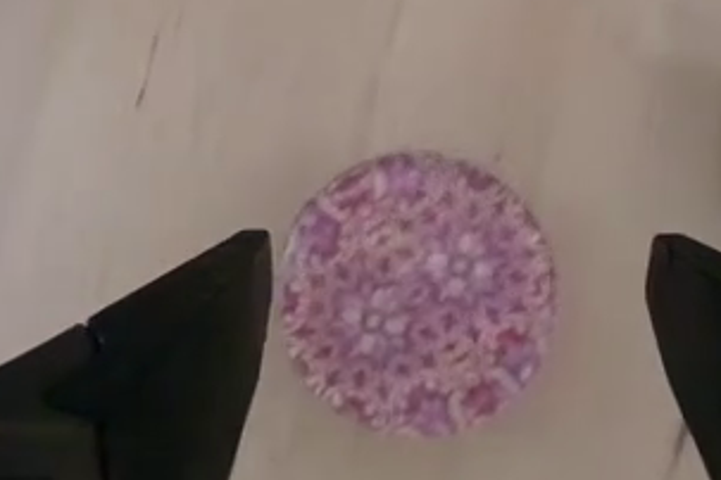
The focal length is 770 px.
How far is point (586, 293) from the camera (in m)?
0.21
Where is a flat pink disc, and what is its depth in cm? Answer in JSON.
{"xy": [417, 288], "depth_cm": 17.2}
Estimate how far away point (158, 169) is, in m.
0.22
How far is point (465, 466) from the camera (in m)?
0.20
